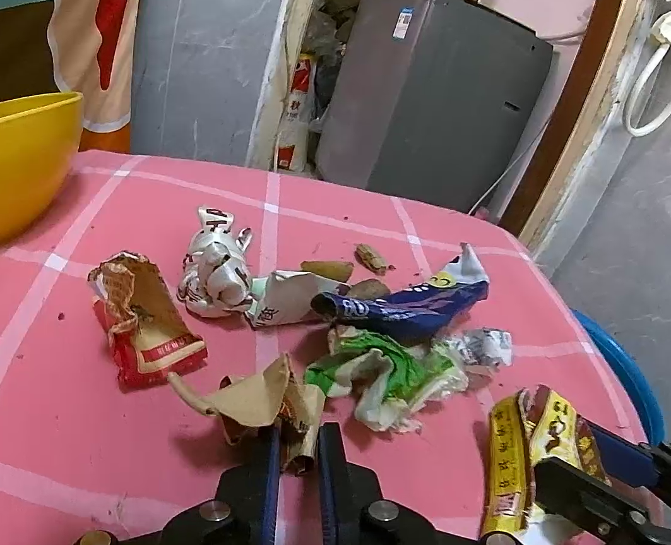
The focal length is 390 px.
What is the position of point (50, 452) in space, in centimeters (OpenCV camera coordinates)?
(-8.8, 5.3, 8.6)

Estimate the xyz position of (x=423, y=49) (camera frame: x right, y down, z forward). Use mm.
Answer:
(251, -614, 915)

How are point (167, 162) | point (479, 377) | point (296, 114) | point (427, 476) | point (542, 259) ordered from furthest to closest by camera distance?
point (296, 114) → point (542, 259) → point (167, 162) → point (479, 377) → point (427, 476)

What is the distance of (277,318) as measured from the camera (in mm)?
167

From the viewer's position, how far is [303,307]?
167 millimetres

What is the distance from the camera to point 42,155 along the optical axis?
0.456 ft

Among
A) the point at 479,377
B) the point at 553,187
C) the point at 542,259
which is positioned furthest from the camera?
the point at 542,259

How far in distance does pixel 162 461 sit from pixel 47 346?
6.5 cm

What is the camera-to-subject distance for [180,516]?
6.4 cm

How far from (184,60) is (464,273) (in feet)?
1.810

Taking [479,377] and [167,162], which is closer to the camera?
[479,377]

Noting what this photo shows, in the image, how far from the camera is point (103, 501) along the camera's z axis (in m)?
0.082

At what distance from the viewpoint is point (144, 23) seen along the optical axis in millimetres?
464

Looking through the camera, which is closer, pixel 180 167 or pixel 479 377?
pixel 479 377

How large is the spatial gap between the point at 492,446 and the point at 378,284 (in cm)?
10.1

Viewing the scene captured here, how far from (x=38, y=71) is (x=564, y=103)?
1.047 meters

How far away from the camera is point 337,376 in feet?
0.443

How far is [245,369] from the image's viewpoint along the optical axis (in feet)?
0.479

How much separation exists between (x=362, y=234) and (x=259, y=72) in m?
0.456

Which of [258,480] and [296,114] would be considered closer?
[258,480]

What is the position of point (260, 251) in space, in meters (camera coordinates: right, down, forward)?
(-0.042, -0.013, 0.217)

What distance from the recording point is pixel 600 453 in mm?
138

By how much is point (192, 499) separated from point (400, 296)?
0.434 ft
